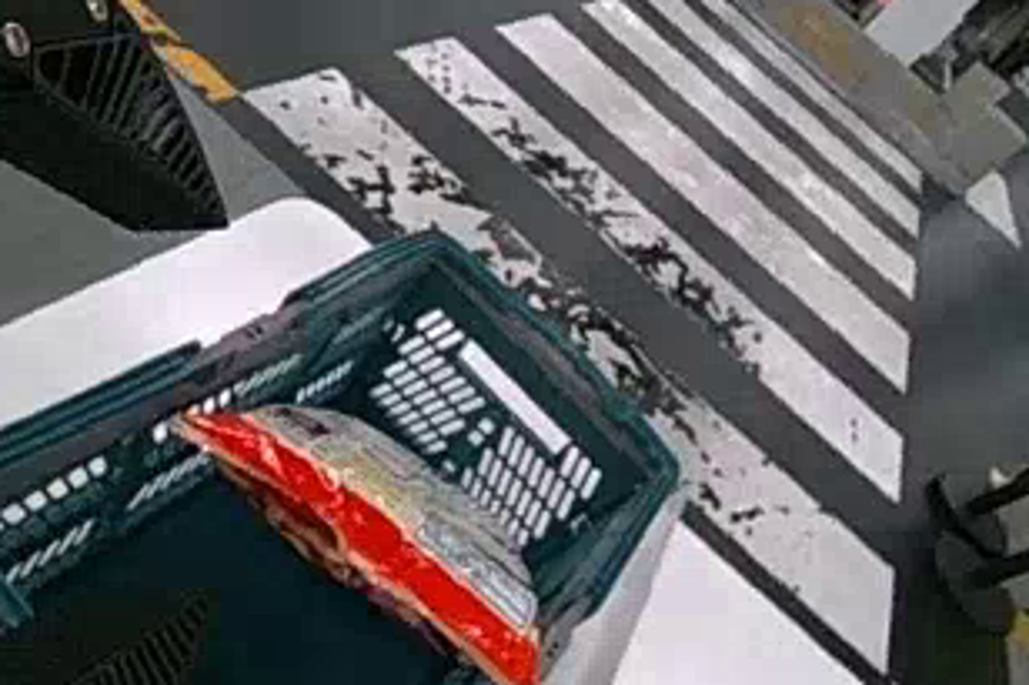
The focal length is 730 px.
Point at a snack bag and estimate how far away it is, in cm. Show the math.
Location: (375, 542)
Opposite edges: (238, 411), (539, 634)
Size in pixels = √((539 - 238)² + (634 - 411)²) = 375 px
Actual size ≈ 15.4 cm
Depth = focal length × actual size / size in pixels = 730 × 15.4 / 375 = 30.0 cm
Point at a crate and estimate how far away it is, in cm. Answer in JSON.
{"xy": [643, 429], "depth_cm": 40.4}
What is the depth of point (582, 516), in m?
0.450
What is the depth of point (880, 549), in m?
2.163
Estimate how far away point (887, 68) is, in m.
6.360
